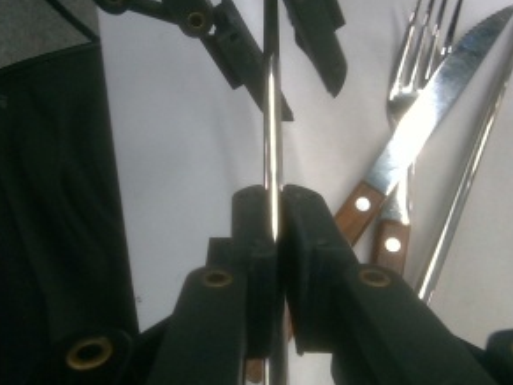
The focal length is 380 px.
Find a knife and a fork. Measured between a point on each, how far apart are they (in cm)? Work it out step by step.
Knife: at (422, 116), depth: about 17.1 cm
Fork: at (422, 53), depth: about 18.1 cm
Difference across the image: about 3.3 cm
Depth difference = 18.1 - 17.1 = 1.0 cm
Distance = sqrt(difference across the image^2 + depth difference^2) = sqrt(3.3^2 + 1.0^2) = 3.4 cm
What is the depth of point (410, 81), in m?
0.179
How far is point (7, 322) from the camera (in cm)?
23.0
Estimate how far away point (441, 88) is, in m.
0.172
